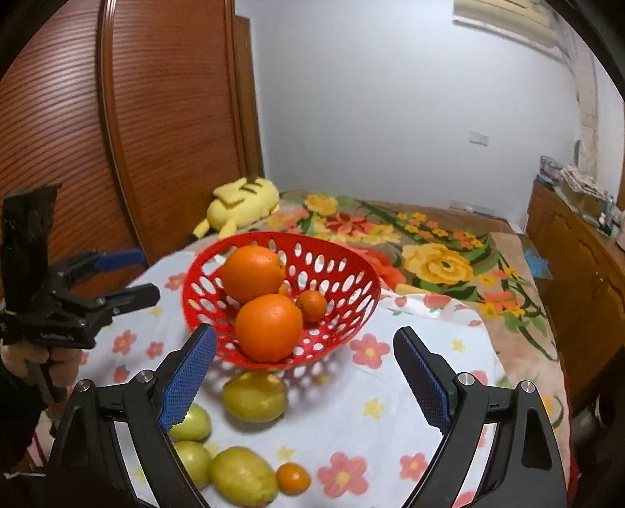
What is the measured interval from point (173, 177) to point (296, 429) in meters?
0.985

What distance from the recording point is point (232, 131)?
111.9 cm

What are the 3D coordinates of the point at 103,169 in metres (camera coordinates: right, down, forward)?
(-0.723, -0.302, 0.578)

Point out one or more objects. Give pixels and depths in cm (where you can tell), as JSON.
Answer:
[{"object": "yellow-green fruit", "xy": [255, 396], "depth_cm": 20.3}, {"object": "white cloth", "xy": [391, 413], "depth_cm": 22.6}, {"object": "slatted wooden wardrobe", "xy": [113, 135], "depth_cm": 54.4}, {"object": "small tangerine", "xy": [294, 478]}]

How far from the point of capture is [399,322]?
338mm

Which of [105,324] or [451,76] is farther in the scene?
[451,76]

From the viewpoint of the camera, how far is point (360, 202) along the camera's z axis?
1358 millimetres

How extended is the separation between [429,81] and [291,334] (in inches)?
78.47

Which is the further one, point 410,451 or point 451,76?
point 451,76

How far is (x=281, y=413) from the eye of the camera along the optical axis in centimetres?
21.4

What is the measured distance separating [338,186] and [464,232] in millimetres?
1326

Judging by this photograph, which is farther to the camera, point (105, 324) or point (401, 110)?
point (401, 110)

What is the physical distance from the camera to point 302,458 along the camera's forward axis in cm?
18.8

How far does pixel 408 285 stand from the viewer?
78.1 centimetres

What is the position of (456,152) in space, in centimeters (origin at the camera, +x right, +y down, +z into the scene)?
(114.3, -80.6, 157.7)

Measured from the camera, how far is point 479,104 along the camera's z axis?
1274mm

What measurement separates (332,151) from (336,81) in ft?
2.078

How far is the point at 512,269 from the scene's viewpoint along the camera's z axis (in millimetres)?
812
